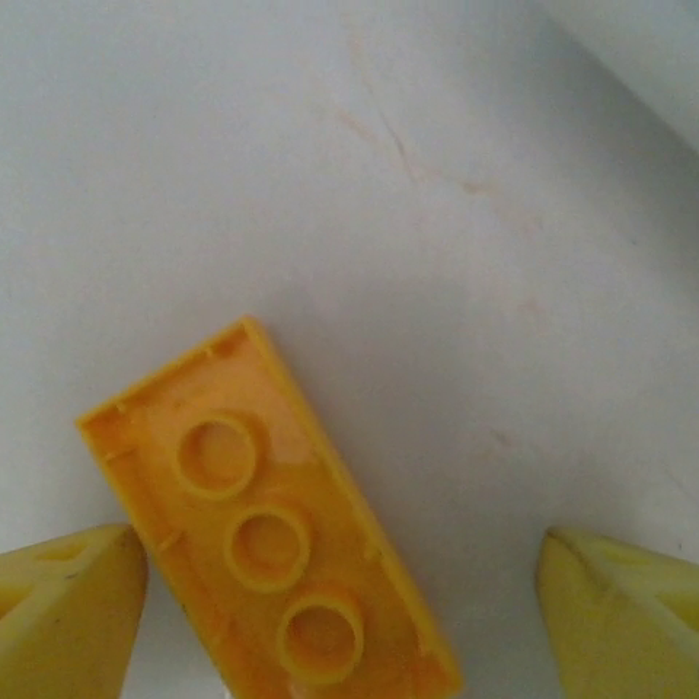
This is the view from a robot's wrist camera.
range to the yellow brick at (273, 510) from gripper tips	1.6 cm.
